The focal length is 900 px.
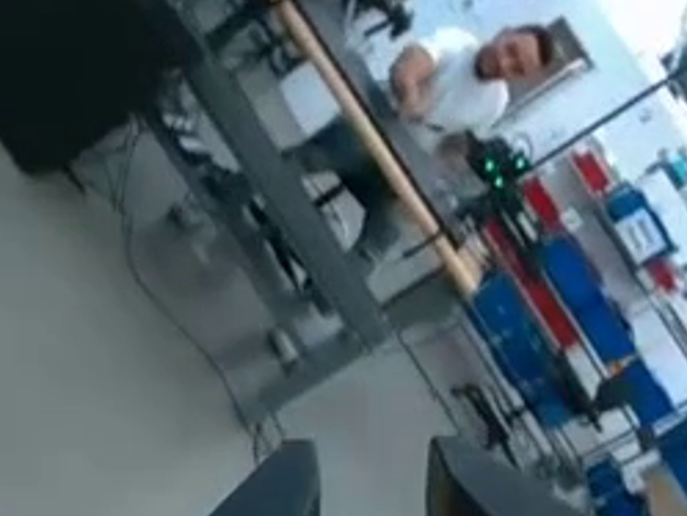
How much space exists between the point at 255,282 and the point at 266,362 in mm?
304

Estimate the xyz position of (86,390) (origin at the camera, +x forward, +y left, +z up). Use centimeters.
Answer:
(214.4, 63.1, -32.6)

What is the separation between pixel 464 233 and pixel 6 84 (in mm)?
1371

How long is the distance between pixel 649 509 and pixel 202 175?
2.80 meters

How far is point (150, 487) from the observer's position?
2.15 meters

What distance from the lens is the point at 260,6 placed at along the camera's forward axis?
2.76 metres

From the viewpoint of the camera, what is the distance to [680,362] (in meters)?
4.22

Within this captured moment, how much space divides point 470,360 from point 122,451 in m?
2.83

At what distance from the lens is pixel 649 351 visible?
4.26 meters

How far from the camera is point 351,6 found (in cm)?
321.6

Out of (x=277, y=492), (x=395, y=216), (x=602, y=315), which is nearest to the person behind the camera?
(x=277, y=492)

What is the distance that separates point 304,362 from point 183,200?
2.544 feet

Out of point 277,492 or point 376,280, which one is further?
point 376,280

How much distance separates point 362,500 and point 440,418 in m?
1.51

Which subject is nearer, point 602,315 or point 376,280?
point 376,280

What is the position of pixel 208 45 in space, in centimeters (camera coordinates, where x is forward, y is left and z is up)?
(273.2, 41.4, 63.8)

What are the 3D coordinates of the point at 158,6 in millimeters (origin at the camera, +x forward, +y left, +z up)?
(2363, 488, 654)

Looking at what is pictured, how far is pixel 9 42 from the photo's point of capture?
2.30 metres

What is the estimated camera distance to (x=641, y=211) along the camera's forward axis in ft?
13.72

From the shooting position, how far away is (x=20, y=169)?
8.037 feet

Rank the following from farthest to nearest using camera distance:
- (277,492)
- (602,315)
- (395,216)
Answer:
(602,315) → (395,216) → (277,492)

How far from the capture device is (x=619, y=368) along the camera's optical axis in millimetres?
4343

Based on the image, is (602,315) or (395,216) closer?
(395,216)
